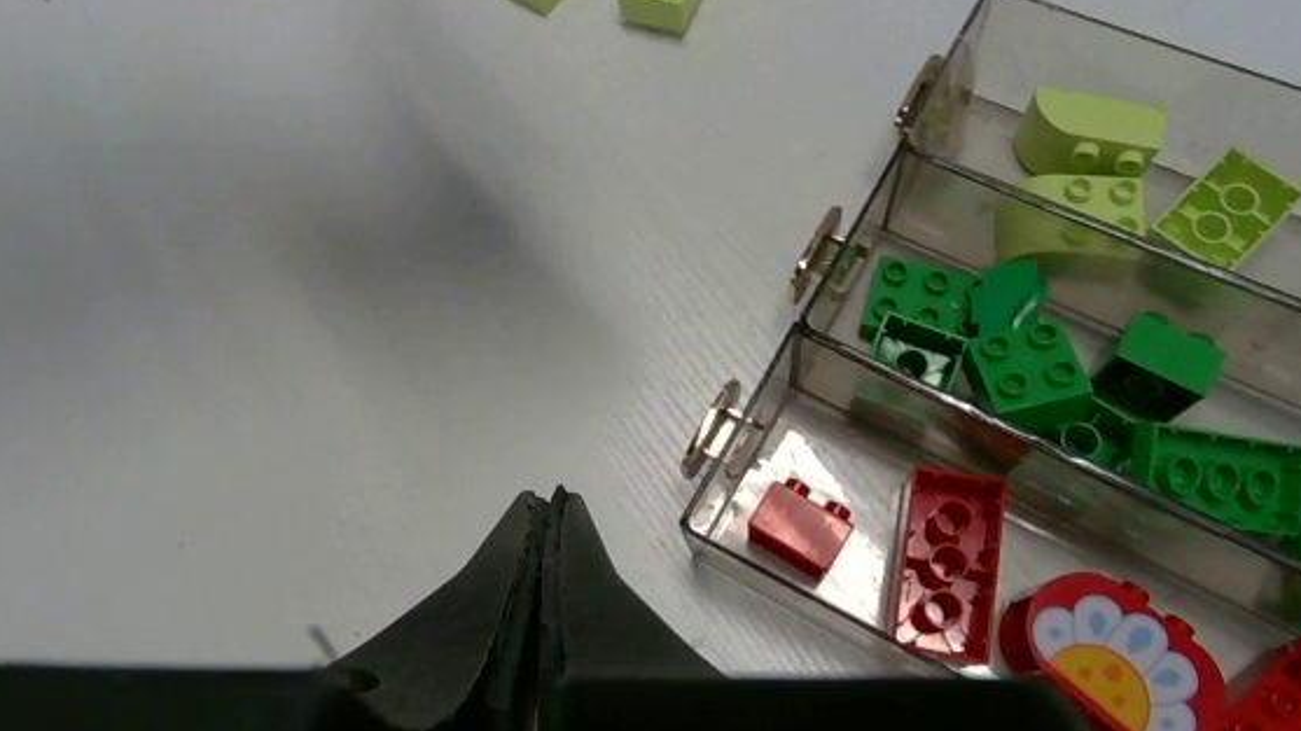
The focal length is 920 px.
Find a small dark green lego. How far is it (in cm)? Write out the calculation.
Location: (1162, 370)
Endpoints: (1118, 345), (1204, 397)
Apparent size = sqrt((1204 - 1118)^2 + (397 - 345)^2) = 100 px
True size: about 3.2 cm
Distance = focal length * true size / apparent size = 920 * 3.2 / 100 = 29.4 cm
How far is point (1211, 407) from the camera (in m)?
0.34
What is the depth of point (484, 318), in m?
0.40
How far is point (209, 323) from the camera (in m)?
0.42
